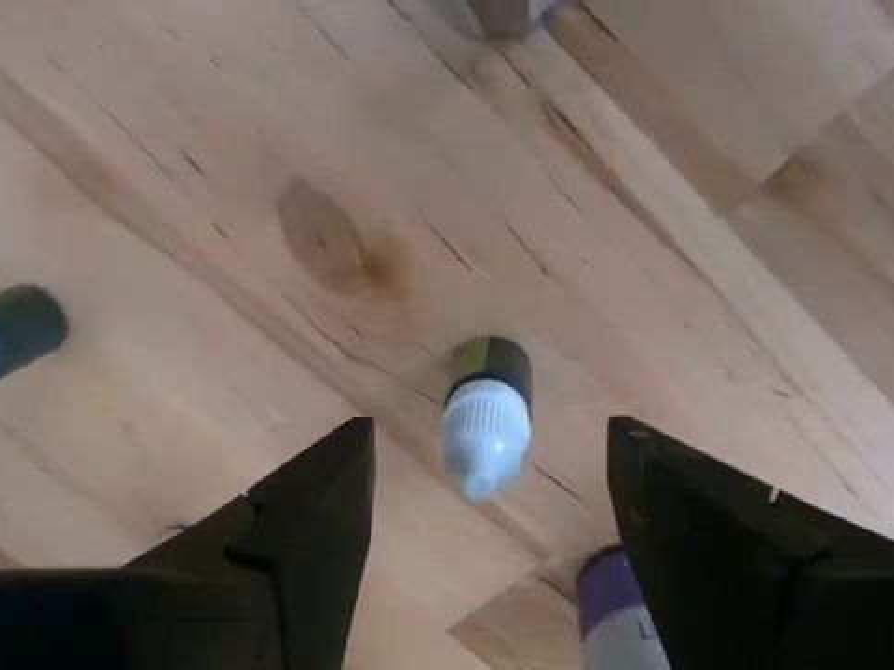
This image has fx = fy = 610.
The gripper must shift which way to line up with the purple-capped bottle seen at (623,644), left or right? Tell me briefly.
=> For alignment with the purple-capped bottle seen at (623,644), the direction of travel is right.
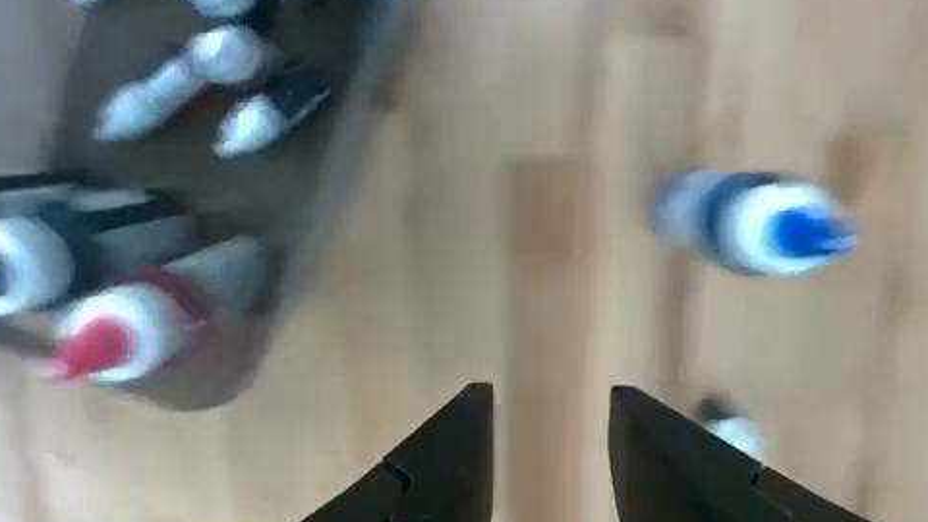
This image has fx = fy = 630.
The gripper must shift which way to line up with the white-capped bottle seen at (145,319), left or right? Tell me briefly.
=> For alignment with the white-capped bottle seen at (145,319), the direction of travel is left.
